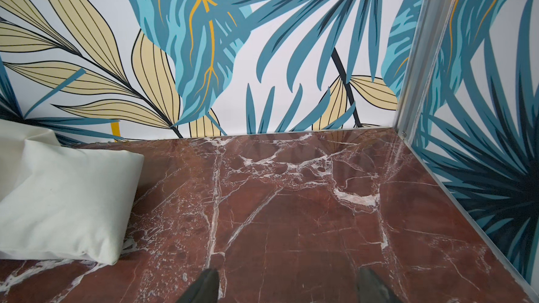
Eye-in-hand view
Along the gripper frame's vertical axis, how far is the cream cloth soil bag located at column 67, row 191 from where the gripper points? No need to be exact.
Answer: 4 cm down
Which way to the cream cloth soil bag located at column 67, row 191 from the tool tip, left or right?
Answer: left
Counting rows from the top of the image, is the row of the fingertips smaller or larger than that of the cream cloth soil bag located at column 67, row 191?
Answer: larger
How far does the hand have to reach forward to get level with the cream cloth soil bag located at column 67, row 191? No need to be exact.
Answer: about 12 cm
